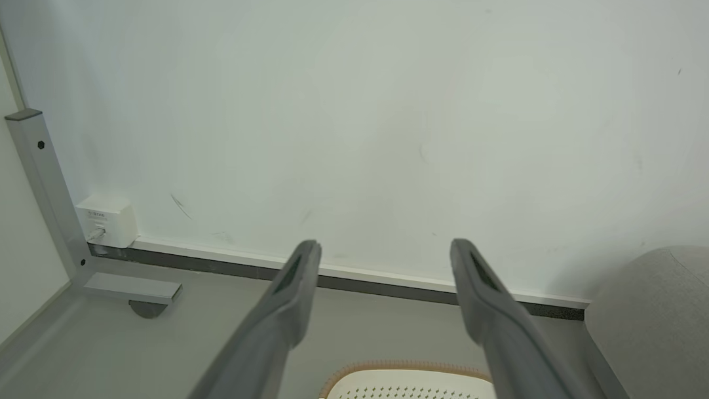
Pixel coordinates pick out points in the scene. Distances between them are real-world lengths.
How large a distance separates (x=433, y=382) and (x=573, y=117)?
19.46 inches

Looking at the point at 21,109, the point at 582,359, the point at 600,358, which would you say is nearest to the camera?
the point at 21,109

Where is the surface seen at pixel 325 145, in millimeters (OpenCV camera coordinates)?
(-53, -96, 576)

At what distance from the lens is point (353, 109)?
0.542 m

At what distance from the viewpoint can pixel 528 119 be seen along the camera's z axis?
1.763ft

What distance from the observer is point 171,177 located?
0.619m

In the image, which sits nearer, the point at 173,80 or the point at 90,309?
the point at 173,80

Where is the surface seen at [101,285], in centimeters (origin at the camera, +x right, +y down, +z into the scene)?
(-44.1, 15.1, 56.8)

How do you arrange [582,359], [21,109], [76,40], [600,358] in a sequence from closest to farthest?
[21,109] → [76,40] → [600,358] → [582,359]

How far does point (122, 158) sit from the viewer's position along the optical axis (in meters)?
0.603

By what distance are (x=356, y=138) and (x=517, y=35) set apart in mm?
302

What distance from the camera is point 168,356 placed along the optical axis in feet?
1.807

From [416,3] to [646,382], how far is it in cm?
69.6

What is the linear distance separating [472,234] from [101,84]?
28.52 inches

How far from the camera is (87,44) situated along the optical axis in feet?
1.661

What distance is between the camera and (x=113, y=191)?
0.638 meters

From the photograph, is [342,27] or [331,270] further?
[331,270]

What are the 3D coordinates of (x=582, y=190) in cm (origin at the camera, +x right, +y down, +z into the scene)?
(45.0, -1.8, 60.0)

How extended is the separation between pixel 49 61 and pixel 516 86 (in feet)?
2.496

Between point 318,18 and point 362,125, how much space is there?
0.175 m

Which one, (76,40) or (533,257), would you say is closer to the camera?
(76,40)

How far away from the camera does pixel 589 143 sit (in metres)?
0.554

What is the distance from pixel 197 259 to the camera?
706mm
